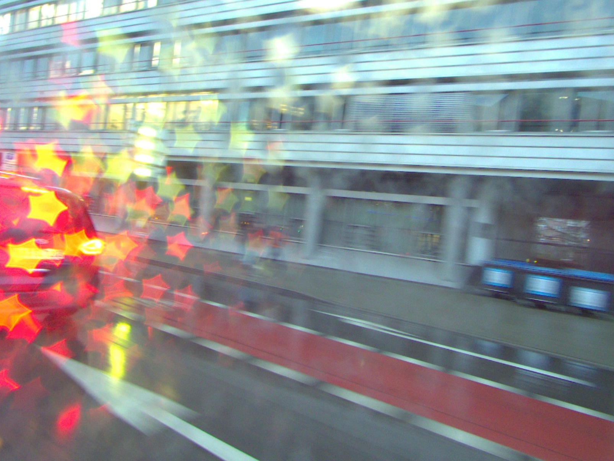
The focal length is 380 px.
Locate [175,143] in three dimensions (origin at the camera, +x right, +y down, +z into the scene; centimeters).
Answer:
(-587, -373, 1699)

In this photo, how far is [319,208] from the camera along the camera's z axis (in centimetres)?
1687

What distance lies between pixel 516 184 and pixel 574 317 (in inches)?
286

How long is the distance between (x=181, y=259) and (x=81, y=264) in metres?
10.9

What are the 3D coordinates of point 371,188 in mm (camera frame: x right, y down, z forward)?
(2839, -1766, 16715)

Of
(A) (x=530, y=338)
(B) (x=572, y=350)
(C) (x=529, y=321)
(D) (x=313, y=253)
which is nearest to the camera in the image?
(B) (x=572, y=350)

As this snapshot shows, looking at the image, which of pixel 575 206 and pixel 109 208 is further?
pixel 575 206

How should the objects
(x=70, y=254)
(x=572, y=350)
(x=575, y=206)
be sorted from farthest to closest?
(x=575, y=206) > (x=572, y=350) > (x=70, y=254)

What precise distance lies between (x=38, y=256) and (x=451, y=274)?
1347 centimetres

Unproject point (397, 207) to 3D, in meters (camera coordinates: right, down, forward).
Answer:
(3.94, -0.95, 16.45)

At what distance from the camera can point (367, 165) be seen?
15.6 metres

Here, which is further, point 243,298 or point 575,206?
point 575,206

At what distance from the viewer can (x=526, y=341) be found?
26.1ft

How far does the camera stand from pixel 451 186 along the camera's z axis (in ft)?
50.1

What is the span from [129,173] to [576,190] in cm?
1810

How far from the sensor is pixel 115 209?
1619 centimetres

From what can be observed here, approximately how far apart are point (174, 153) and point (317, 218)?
278 inches

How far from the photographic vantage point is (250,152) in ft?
58.3

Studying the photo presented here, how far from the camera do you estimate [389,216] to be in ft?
54.3

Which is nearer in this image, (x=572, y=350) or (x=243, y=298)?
(x=572, y=350)

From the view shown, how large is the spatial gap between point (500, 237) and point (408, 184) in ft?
15.6

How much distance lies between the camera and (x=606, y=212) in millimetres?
18877

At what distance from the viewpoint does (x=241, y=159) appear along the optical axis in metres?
18.1
